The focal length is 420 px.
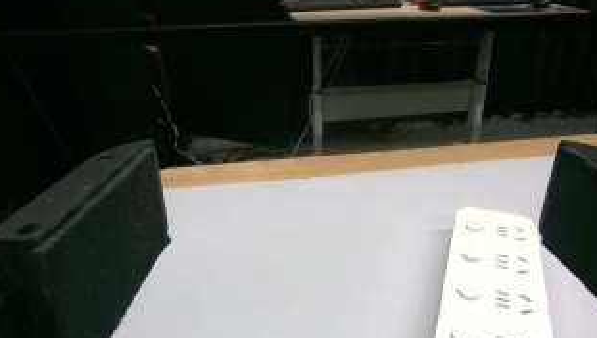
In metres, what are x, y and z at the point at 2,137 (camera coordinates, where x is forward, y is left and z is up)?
(1.226, 0.835, 0.089)

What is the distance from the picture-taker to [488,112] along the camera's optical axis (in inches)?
105.81

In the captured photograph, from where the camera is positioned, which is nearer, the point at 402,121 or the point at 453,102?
the point at 453,102

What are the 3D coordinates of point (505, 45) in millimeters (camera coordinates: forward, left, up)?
(2515, -1287, 768)

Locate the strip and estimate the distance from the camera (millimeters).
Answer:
(492,312), 265 millimeters

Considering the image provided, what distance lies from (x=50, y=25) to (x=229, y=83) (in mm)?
1043

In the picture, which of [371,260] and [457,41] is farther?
[457,41]

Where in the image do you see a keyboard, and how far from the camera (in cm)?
(344, 2), 160.0 cm

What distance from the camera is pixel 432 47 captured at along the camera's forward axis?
7.830 ft

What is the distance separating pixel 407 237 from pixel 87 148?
132.9cm

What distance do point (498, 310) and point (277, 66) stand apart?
2.009 m

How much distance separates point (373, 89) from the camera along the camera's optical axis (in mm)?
1977

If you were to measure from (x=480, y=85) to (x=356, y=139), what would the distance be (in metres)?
0.718

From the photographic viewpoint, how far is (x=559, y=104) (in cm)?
262.5

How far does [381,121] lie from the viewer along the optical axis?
8.603 ft

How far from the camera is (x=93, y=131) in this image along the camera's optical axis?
1.438 metres

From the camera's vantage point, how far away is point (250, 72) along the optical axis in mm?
2194

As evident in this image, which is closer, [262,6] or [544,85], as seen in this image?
[262,6]

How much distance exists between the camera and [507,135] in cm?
241.0
